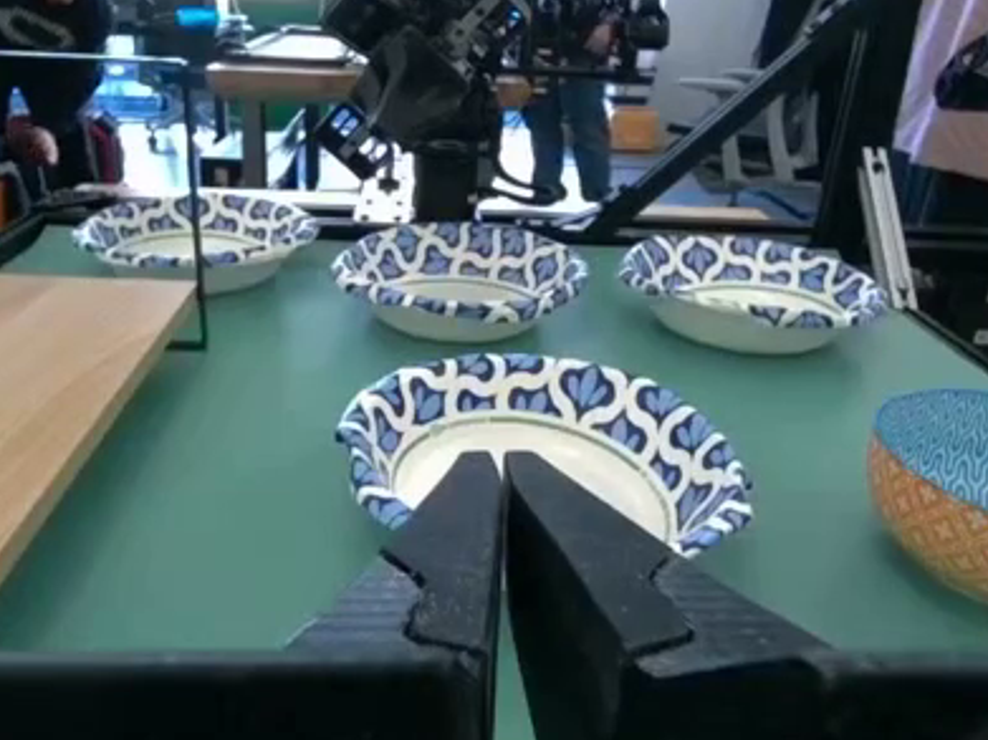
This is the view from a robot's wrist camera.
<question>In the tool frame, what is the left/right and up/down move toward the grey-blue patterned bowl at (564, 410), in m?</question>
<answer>Right 0.064 metres, down 0.127 metres</answer>
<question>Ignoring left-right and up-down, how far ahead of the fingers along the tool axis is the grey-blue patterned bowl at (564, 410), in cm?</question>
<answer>30.6 centimetres</answer>
